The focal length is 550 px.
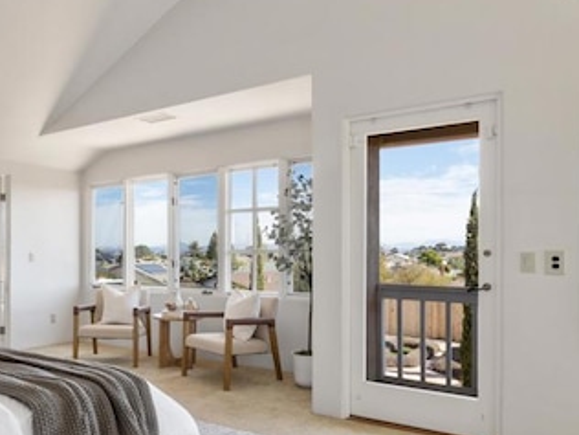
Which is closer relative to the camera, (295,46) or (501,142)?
(501,142)

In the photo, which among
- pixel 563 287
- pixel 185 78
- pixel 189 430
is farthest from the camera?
pixel 185 78

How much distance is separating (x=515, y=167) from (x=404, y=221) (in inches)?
30.2

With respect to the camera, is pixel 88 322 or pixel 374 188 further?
pixel 88 322

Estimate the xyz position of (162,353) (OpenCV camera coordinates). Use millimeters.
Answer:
(-1267, 1341, 5203)

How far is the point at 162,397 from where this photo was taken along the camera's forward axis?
2.46 metres

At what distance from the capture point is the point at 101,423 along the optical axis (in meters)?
2.06

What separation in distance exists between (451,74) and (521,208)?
89 cm

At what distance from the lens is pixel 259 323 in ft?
15.7

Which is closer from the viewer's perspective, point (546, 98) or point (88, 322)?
point (546, 98)

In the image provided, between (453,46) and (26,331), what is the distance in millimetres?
5143

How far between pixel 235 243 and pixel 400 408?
2522 mm

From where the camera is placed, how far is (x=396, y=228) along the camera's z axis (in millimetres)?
3863

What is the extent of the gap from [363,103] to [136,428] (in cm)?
255

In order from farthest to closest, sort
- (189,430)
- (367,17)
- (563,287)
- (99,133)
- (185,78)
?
(99,133)
(185,78)
(367,17)
(563,287)
(189,430)

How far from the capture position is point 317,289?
3.93 metres

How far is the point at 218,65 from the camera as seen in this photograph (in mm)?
4395

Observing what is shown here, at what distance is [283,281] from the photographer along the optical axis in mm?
5236

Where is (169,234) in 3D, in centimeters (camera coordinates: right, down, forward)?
(-136, 19, 599)

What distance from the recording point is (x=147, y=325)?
5462 mm

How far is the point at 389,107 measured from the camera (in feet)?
12.2

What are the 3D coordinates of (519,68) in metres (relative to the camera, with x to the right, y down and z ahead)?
(1.25, -0.82, 3.37)

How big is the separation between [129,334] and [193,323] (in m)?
0.73
